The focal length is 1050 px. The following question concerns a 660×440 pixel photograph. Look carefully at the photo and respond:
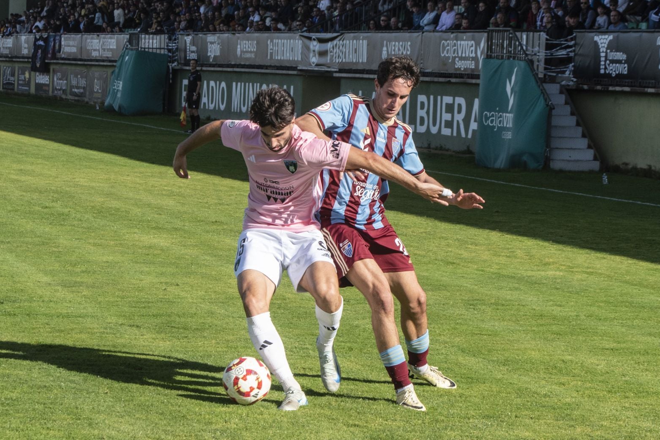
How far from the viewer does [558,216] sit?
15.9 metres

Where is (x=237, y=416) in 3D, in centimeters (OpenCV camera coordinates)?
(-53, 113, 601)

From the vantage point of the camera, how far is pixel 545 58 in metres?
23.3

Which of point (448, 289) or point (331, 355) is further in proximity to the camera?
point (448, 289)

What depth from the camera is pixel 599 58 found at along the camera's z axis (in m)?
22.0

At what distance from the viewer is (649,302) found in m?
9.84

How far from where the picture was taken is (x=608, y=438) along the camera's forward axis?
5.76 metres

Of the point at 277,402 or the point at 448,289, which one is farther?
the point at 448,289

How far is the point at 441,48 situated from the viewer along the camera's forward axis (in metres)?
25.3

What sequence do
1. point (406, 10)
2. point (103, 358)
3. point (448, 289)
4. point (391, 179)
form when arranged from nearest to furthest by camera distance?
point (391, 179) < point (103, 358) < point (448, 289) < point (406, 10)

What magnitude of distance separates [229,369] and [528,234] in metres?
8.55

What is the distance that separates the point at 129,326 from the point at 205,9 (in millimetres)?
37691

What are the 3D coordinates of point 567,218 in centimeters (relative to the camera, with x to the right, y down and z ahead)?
(358, -2, 1567)

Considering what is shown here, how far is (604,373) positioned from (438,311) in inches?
85.4

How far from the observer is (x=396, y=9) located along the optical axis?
32.2m

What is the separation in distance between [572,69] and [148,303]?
1589cm

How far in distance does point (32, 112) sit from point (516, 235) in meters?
27.6

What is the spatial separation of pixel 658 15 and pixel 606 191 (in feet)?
16.3

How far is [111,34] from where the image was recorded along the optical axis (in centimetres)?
4167

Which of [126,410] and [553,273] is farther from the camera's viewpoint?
[553,273]

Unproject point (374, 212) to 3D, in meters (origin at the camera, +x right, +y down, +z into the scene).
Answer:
(0.28, -0.05, 6.65)

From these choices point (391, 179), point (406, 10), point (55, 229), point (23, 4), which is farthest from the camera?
point (23, 4)

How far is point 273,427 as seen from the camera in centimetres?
581
